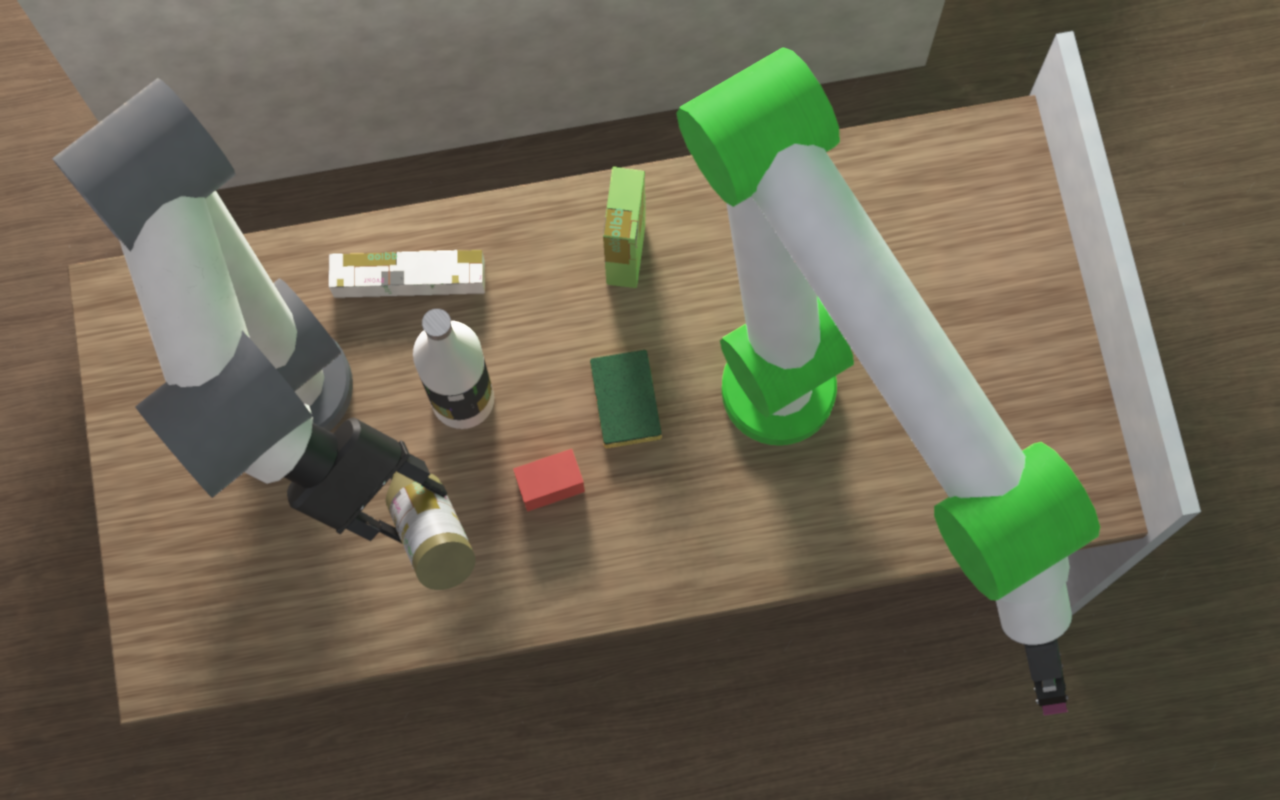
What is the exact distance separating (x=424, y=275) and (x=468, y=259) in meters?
0.06

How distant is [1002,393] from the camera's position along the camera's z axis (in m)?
2.41

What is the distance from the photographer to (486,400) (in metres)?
2.35

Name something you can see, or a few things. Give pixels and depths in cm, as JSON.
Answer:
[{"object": "bottle", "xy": [453, 371], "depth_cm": 220.4}, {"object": "block", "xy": [549, 480], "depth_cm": 233.0}]

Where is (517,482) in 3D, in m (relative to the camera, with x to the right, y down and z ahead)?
(-0.145, 0.097, 2.373)

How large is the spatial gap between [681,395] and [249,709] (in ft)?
3.10

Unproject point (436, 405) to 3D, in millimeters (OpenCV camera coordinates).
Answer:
(-235, 6, 2326)

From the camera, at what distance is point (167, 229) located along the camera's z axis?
1794mm

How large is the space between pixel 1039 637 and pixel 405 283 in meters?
0.90

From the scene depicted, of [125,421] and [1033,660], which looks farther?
[125,421]

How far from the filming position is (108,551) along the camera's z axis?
2.37 meters

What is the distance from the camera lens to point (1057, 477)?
1.81 metres

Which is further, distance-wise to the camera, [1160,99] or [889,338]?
[1160,99]

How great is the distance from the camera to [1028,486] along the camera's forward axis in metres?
1.81

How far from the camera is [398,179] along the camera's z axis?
3.17 metres

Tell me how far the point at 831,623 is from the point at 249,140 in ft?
3.70

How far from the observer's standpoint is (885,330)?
5.962 feet
